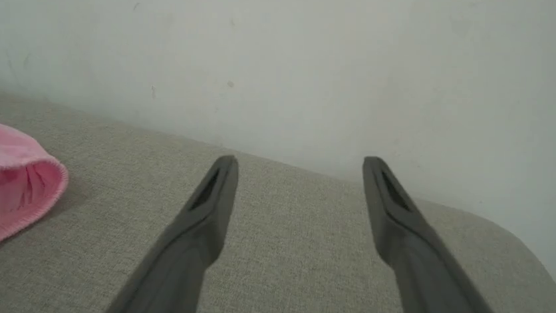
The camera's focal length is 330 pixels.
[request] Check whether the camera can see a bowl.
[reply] no
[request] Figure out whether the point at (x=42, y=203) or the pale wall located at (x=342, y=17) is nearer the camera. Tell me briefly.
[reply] The point at (x=42, y=203), by the look of it.
